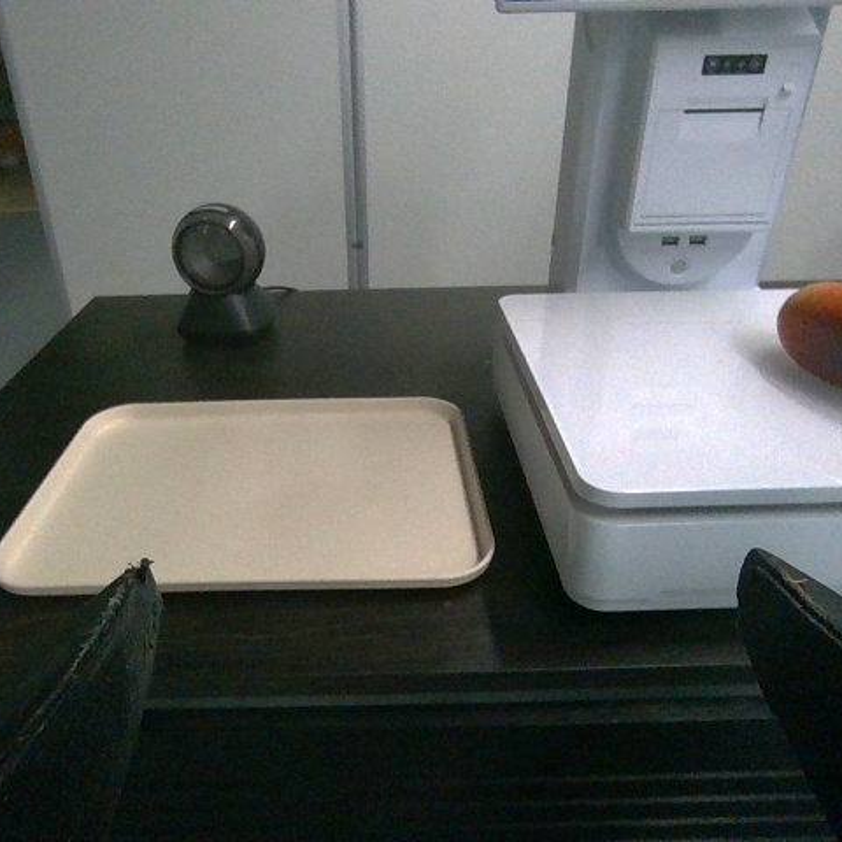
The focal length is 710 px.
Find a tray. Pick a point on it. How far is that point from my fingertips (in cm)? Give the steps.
Where the fingertips would meet: pixel (445, 595), depth ≈ 10.0 cm
Tray: pixel (246, 495), depth ≈ 48.9 cm
Forward = object depth − fingertip depth = 48.9 − 10.0 = 38.9 cm
Right of the fingertips ≈ -10.4 cm
Down from the fingertips ≈ 1.9 cm
Straight-line distance = √(forward² + right² + down²) = √(38.9² + (-10.4)² + 1.9²) = 40.3 cm
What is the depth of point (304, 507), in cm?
47.6
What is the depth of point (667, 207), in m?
0.578
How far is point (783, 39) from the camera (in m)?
0.523
